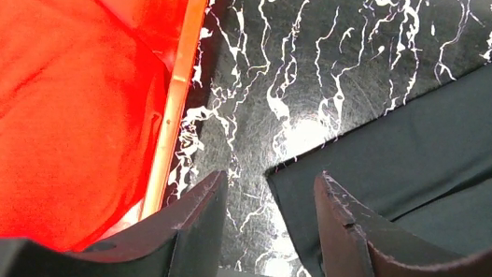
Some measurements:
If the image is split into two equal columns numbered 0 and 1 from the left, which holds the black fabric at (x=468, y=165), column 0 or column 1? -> Column 1.
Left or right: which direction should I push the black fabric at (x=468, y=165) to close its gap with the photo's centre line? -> Left.
